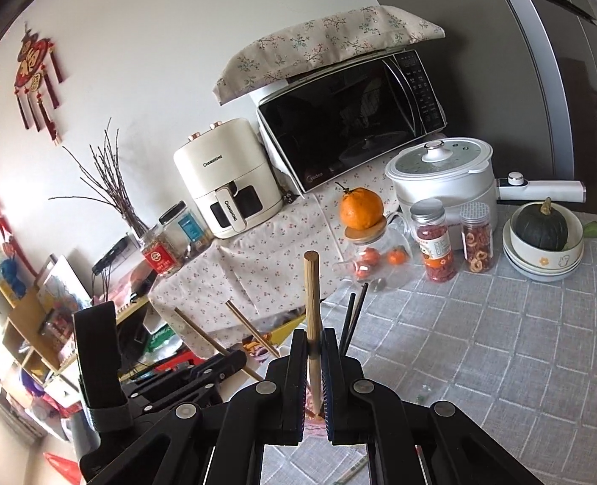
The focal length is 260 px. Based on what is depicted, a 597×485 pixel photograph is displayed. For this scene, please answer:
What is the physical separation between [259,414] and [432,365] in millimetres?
343

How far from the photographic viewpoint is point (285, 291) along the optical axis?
2.427 feet

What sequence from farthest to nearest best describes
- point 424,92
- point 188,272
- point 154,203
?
point 154,203 > point 188,272 > point 424,92

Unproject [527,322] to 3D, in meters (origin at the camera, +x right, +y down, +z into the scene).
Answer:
(0.341, 0.109, 0.264)

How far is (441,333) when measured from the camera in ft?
1.125

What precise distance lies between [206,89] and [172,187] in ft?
1.221

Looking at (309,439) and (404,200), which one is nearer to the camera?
(309,439)

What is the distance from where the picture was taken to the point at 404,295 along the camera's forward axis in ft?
1.462

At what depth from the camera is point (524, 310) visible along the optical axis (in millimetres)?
280

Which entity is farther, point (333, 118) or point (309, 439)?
point (333, 118)

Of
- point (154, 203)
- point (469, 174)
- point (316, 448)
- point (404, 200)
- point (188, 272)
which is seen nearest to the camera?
point (316, 448)

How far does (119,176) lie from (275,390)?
987mm

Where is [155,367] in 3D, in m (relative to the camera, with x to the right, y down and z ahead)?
(-0.587, 0.481, 0.848)

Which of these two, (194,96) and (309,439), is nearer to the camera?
(309,439)

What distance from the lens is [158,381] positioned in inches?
7.21

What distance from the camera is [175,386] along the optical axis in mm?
186

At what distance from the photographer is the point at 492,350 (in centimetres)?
27.0

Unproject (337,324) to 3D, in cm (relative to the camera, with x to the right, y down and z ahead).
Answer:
(7.4, 15.4, 47.3)

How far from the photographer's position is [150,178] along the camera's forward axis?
84.2 cm

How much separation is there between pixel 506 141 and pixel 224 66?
93.2cm

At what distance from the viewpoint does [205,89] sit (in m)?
0.760

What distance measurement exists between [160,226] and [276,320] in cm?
44.7

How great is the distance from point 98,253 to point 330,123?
3.427 feet
